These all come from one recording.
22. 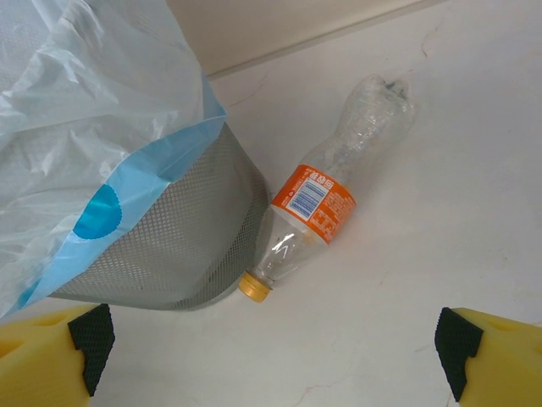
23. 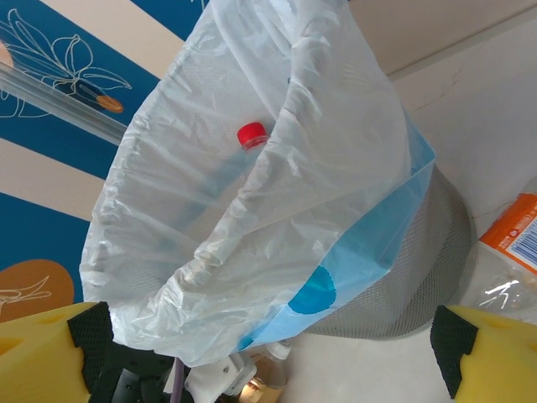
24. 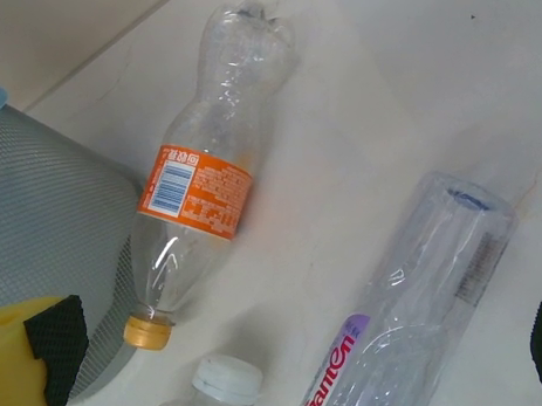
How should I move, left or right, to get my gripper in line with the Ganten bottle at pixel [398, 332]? Right.
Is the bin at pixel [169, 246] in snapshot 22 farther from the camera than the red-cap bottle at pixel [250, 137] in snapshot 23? No.
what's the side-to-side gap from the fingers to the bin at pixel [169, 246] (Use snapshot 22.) Left: 7.7 cm.
